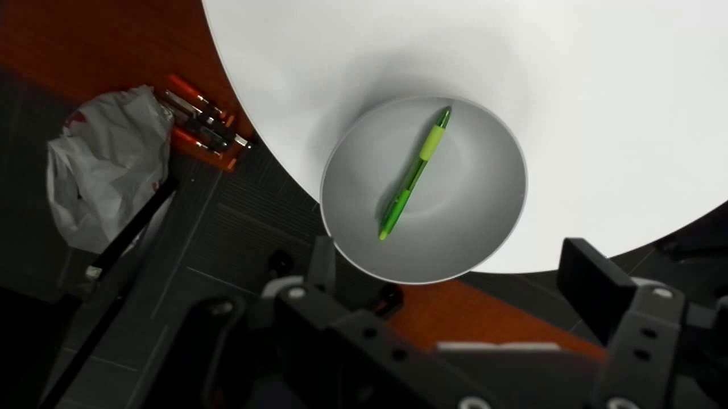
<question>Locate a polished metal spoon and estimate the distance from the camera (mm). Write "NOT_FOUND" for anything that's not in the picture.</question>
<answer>NOT_FOUND</answer>
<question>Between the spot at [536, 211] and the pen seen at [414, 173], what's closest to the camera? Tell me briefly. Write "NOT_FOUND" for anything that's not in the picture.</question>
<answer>Closer: the pen seen at [414, 173]</answer>
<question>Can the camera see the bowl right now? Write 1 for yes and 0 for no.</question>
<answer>1</answer>
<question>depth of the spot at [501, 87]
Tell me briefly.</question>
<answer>Approximately 371 mm.</answer>
